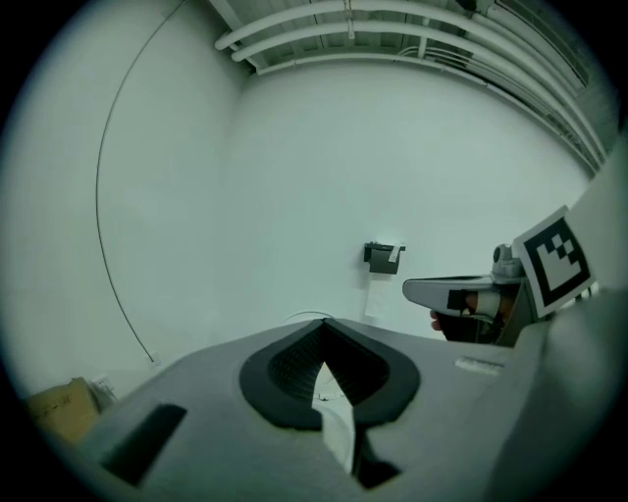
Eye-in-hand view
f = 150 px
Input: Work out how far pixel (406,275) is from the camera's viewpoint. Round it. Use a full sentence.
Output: The depth at pixel (406,275) is 69 centimetres.
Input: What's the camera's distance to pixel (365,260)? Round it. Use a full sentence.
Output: The camera sees pixel (365,260) at a depth of 73 centimetres.
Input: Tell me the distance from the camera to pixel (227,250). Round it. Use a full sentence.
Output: Pixel (227,250) lies at roughly 92 centimetres from the camera.
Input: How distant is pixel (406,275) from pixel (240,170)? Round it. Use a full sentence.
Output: The real-world distance between pixel (240,170) and pixel (406,275) is approximately 118 centimetres.
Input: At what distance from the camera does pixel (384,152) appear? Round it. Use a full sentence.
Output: The distance from the camera to pixel (384,152) comes out to 67 centimetres.
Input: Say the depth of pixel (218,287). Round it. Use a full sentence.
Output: Pixel (218,287) is at a depth of 96 centimetres.
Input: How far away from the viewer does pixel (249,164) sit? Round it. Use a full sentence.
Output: The distance from the camera to pixel (249,164) comes out to 84 centimetres.
